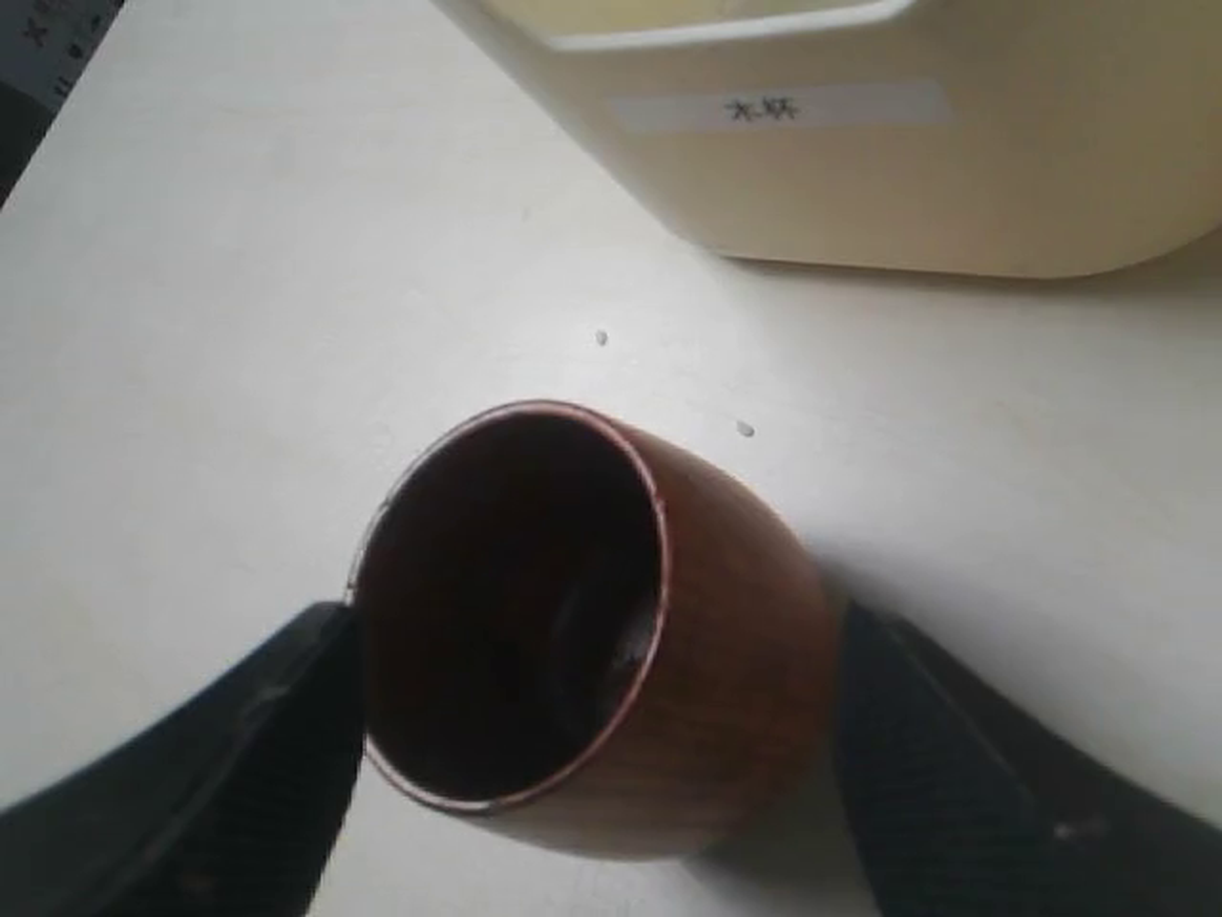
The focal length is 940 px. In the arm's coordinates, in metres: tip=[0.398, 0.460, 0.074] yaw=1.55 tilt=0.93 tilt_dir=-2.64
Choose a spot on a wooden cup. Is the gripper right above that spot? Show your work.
Wooden cup: at (600, 631)
Where the gripper would land: (667, 685)
Offset right in the picture ≈ -0.048 m
Offset up in the picture ≈ 0.021 m
Picture right, in the arm's axes = (cos(yaw), sin(yaw)) = (cos(1.55), sin(1.55)) = (0.021, 1.000)
Picture up, in the arm's axes = (-sin(yaw), cos(yaw)) = (-1.000, 0.021)
Move = offset right * picture right + offset up * picture up = -0.048 * (0.021, 1.000) + 0.021 * (-1.000, 0.021) = (-0.022, -0.048) m
Target = tip + move = (0.398, 0.460) + (-0.022, -0.048) = (0.376, 0.412) m
Distance to move = sqrt((-0.022)^2 + (-0.048)^2) = 0.053 m
Lined up (within 0.02 m)? 0.053 >= 0.02, so no
